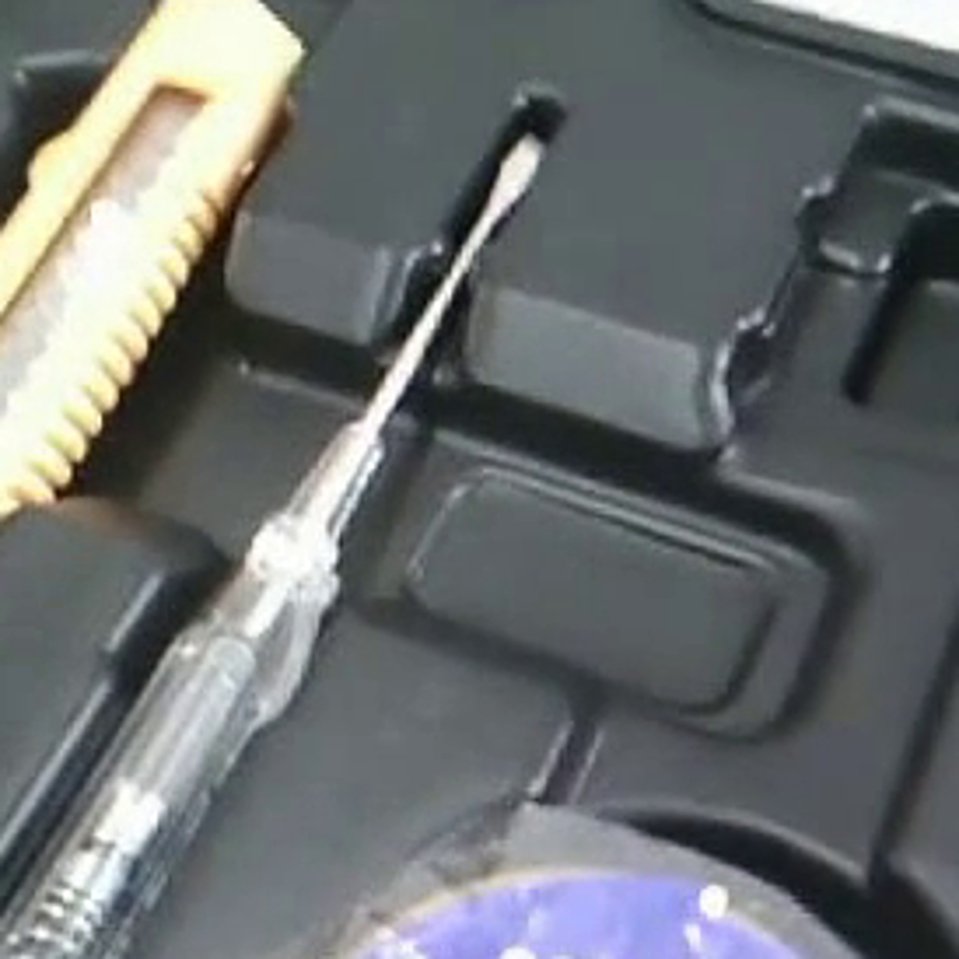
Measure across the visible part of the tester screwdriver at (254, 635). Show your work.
Actual size ≈ 1.3 cm
Edge pixels: (208, 605), (305, 668)
Apparent size = √((305 - 208)² + (668 - 605)²) = 116 px
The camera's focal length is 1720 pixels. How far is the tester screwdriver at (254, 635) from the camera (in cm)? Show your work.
Distance = focal length · actual size / apparent size = 1720 · 1.3 / 116 = 19.3 cm
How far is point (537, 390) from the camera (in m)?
0.209
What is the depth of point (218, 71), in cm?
23.1
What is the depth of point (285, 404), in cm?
21.9
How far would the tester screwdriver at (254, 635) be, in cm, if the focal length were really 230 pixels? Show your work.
Distance = focal length · actual size / apparent size = 230 · 1.3 / 116 = 2.6 cm
